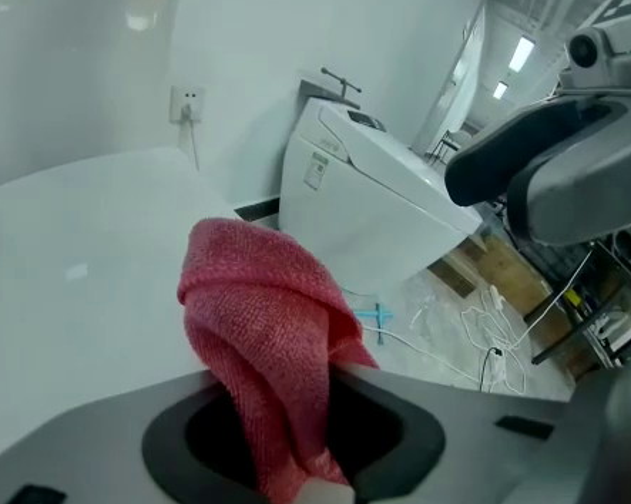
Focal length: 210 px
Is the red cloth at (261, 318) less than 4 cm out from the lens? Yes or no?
no
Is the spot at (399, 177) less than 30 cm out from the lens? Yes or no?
no
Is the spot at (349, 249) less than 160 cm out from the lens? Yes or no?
yes
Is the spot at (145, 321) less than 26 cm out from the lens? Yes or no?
yes
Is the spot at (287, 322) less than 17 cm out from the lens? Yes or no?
yes
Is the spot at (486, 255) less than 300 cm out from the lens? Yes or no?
yes
